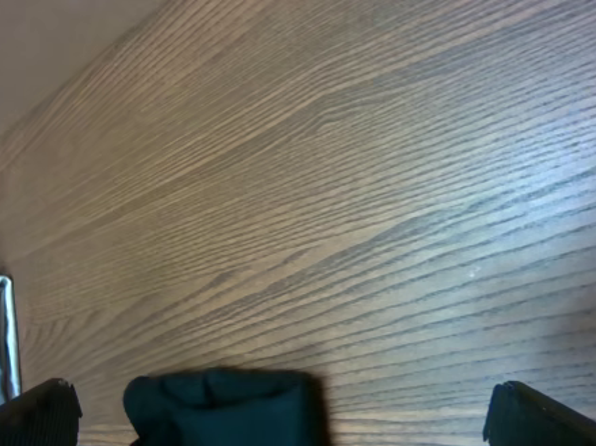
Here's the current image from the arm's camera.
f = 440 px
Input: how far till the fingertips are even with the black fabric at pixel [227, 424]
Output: 18.3cm
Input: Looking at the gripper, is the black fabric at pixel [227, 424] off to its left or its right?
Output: left
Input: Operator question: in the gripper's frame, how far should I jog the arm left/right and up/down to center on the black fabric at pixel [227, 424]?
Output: 4.5cm left, 20.4cm down
